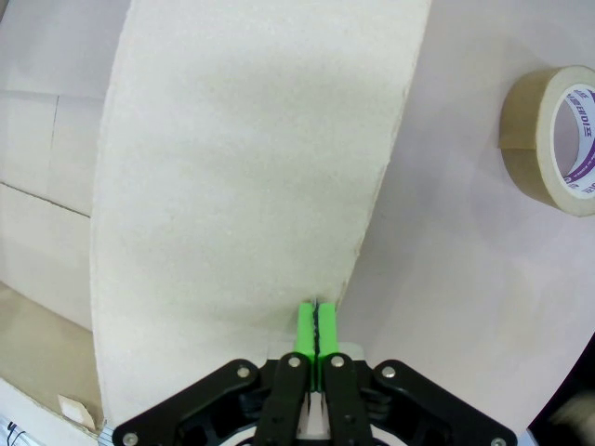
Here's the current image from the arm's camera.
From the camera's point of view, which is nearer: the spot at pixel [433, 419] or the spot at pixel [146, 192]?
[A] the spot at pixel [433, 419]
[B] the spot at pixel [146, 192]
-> [A] the spot at pixel [433, 419]
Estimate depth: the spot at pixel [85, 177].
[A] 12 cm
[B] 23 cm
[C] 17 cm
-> [B] 23 cm
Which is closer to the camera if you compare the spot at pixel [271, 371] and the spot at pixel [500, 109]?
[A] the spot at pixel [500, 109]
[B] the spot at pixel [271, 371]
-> [B] the spot at pixel [271, 371]
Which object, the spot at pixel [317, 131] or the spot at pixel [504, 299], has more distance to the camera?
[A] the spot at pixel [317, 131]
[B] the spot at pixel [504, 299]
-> [B] the spot at pixel [504, 299]
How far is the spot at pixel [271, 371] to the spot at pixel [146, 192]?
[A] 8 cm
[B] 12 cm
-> [A] 8 cm
